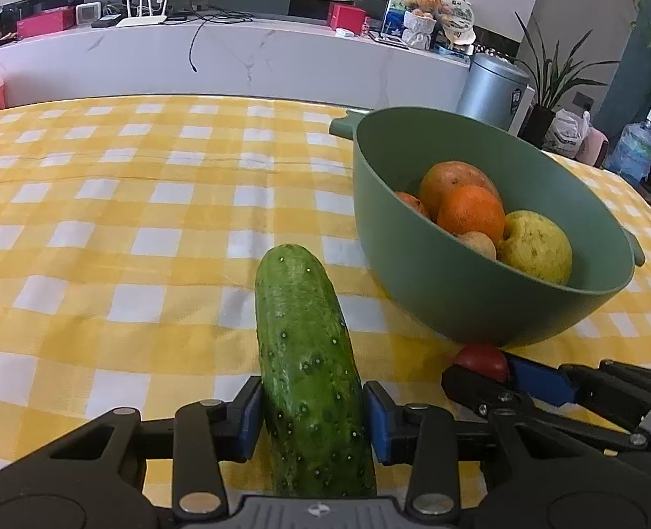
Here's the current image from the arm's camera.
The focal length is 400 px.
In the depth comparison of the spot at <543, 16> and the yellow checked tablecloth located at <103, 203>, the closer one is the yellow checked tablecloth located at <103, 203>.
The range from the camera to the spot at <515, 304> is 7 inches.
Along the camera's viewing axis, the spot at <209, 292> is 9 inches out.
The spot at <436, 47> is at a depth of 63 inches.
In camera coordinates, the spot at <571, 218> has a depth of 10 inches.
